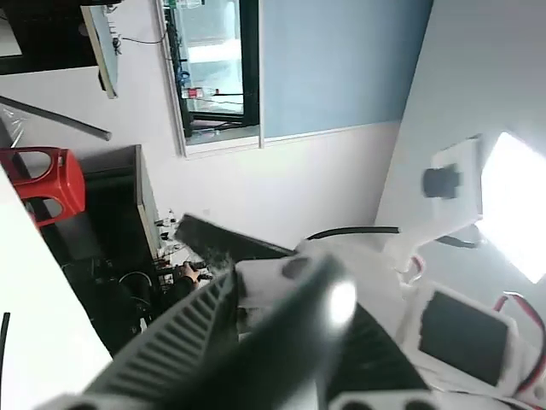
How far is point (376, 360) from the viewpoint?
0.09 meters

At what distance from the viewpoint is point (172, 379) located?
0.08 m

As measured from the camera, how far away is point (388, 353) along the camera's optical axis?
9.0cm

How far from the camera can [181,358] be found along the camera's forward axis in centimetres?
8.8

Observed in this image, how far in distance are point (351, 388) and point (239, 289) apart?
0.05 metres

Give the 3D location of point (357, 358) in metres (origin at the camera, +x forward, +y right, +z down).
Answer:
(0.090, 0.022, 0.036)

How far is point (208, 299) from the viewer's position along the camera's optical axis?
0.345 ft

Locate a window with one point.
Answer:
(212, 60)

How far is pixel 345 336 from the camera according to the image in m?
0.10

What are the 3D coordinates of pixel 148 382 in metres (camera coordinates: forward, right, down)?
(0.082, -0.025, 0.038)

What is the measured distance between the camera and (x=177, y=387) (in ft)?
0.27

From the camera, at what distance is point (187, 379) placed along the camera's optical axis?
0.08m
